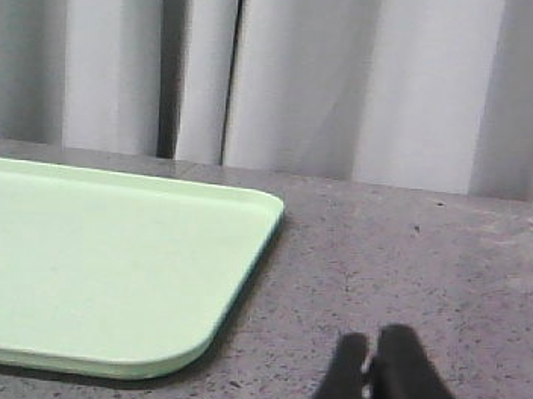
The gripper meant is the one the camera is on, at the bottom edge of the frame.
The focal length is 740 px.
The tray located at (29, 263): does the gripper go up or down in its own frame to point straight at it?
down
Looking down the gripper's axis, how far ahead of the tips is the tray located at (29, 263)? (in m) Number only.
0.289
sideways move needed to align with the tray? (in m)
left: 0.201
